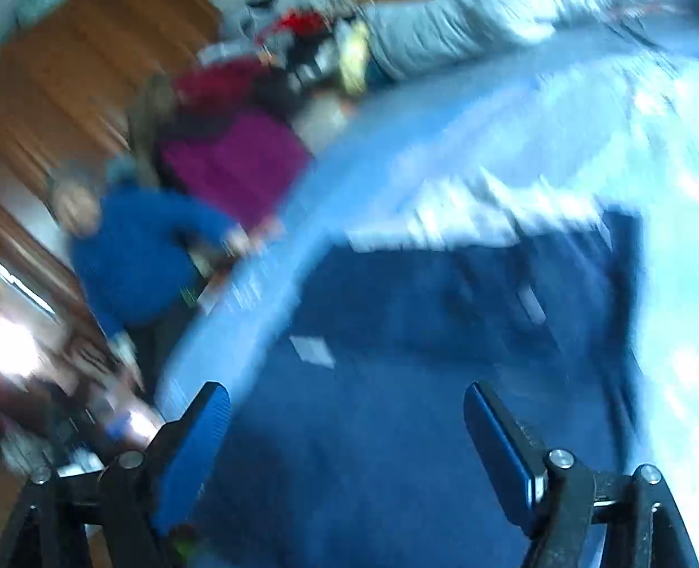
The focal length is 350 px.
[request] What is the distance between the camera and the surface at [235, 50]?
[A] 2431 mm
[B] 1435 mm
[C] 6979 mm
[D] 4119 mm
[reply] [B]
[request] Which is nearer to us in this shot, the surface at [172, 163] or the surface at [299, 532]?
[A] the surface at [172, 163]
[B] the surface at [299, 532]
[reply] [B]
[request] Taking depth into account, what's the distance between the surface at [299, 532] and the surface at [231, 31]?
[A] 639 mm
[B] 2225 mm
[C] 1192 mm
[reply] [B]
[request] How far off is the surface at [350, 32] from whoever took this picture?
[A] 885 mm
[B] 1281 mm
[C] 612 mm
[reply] [B]
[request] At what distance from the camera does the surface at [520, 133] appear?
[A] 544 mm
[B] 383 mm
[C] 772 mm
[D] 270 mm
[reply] [A]
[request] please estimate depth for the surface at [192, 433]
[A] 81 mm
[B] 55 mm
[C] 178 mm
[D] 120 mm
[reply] [A]
